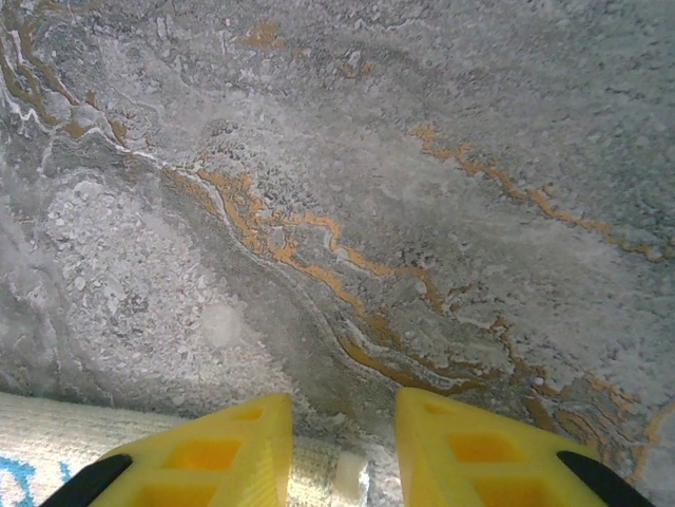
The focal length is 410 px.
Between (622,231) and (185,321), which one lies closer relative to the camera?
(622,231)

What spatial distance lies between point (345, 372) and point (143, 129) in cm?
8.4

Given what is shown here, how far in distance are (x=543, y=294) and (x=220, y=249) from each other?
7.9 cm

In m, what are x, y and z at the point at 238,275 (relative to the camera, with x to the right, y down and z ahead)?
(-0.026, 0.006, 0.108)

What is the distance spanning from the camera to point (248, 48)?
0.333ft

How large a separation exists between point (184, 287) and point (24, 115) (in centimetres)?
7.2

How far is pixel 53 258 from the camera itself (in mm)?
123

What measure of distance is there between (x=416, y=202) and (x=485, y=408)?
0.050m

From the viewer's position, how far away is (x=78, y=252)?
121 millimetres

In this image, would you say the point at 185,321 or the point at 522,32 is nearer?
the point at 522,32

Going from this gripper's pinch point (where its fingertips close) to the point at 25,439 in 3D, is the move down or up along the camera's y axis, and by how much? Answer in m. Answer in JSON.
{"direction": "down", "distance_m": 0.018}

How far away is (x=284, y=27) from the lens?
9.9 centimetres

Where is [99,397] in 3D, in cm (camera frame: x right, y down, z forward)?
(-7.2, 4.3, 12.3)

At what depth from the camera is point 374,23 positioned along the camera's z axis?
93 mm

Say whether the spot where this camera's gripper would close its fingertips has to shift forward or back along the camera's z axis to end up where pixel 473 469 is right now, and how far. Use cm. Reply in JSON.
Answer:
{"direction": "back", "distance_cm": 3.4}

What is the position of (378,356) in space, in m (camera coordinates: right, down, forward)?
(0.009, 0.025, 0.100)

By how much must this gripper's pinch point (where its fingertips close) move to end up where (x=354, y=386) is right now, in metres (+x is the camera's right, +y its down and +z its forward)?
(0.003, -0.003, 0.009)

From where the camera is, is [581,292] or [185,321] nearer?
[581,292]

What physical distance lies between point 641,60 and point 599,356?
0.061m

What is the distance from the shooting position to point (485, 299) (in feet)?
0.303

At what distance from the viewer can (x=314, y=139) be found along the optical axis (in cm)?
9.9

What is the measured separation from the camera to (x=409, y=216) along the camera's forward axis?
0.095m

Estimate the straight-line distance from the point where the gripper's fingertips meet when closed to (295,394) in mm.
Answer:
18

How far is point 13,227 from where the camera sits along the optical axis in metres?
0.126

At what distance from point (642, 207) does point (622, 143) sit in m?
0.014
